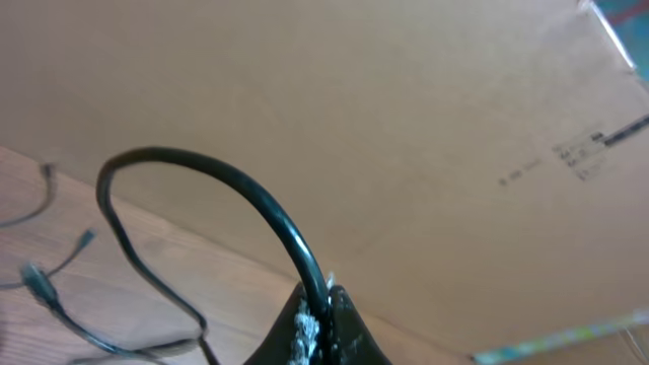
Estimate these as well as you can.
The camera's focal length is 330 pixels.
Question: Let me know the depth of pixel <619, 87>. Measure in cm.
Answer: 46.6

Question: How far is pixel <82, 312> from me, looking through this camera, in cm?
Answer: 51.7

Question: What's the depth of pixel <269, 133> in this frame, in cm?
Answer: 55.2

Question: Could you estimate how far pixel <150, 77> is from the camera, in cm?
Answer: 49.7

